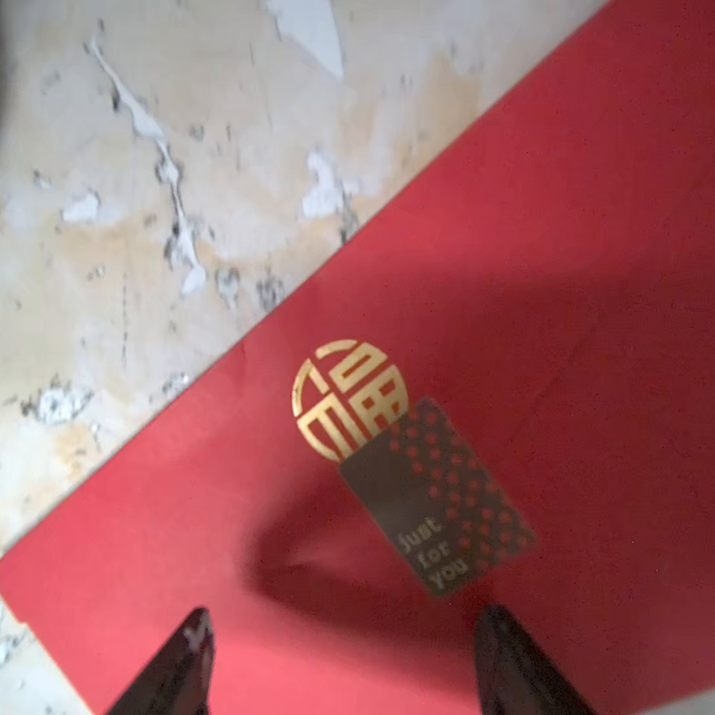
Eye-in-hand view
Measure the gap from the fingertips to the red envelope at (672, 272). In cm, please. 9.4
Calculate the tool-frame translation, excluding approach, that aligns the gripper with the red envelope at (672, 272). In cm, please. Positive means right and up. (6.1, 6.9)
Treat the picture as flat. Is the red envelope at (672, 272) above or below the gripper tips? above
